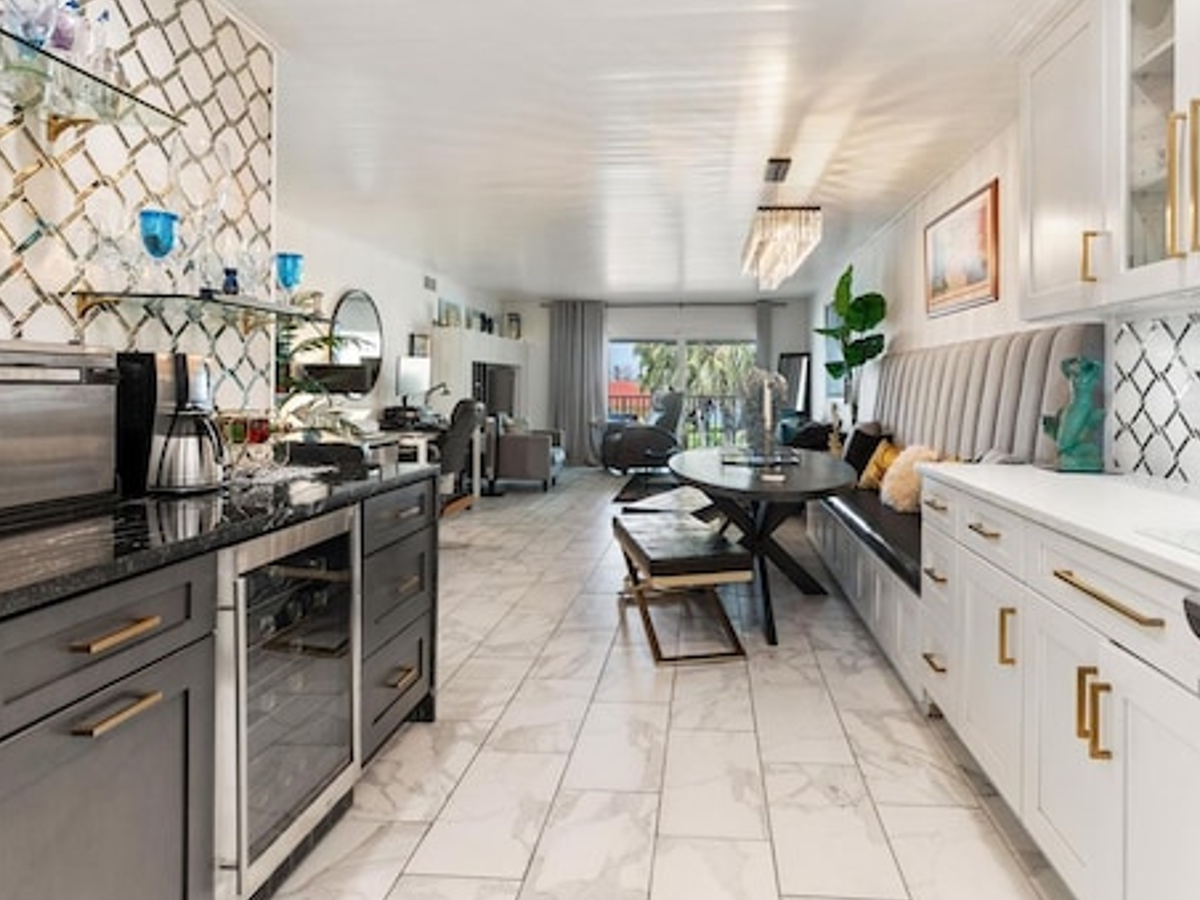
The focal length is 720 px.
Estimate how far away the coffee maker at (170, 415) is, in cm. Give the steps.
Endpoints: (170, 353), (170, 494)
True span ≈ 33.9 cm
Span in the image = 494 − 353 = 141 px
Distance from the camera = focal length × true span / span in the image = 720 × 33.9 / 141 = 173.1 cm
